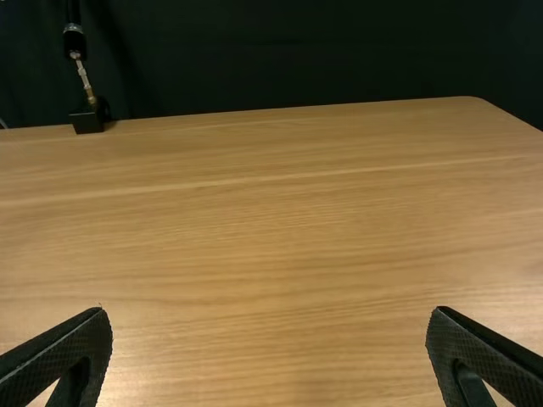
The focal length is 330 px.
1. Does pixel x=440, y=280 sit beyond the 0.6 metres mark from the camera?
nope
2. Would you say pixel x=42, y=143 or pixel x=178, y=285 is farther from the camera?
pixel x=42, y=143
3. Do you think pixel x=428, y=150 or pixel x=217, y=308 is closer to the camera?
pixel x=217, y=308
